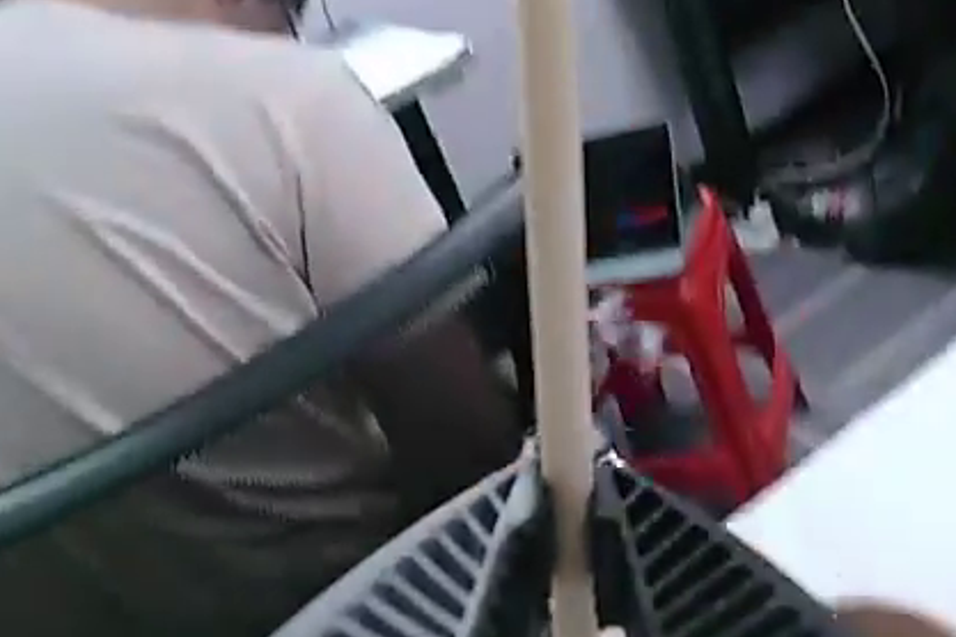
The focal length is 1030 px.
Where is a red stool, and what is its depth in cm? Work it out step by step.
Location: (746, 454)
Edges: (709, 191), (721, 500)
Apparent size = √((721 - 709)² + (500 - 191)²) = 309 px
Actual size ≈ 47.8 cm
Depth = focal length × actual size / apparent size = 1030 × 47.8 / 309 = 159.3 cm
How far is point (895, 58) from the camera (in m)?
2.377
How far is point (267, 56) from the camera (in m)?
0.664
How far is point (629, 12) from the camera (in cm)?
227.0
